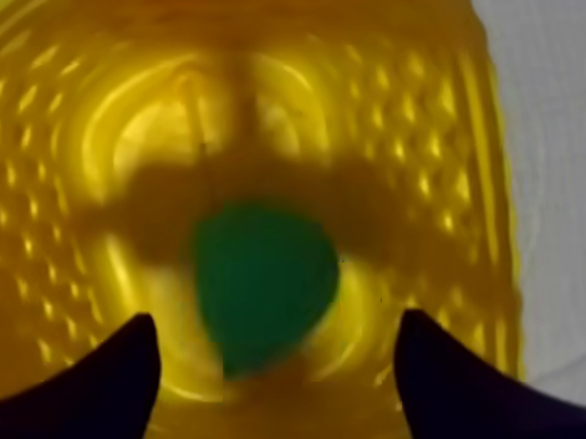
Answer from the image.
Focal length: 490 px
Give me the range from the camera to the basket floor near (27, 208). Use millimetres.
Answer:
That's 169 millimetres.
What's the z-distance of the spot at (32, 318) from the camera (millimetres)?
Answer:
Its depth is about 161 millimetres.
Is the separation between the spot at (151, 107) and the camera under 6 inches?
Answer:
No
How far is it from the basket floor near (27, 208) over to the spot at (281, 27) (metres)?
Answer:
Straight line: 0.130 metres.
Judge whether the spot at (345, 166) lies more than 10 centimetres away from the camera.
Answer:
Yes
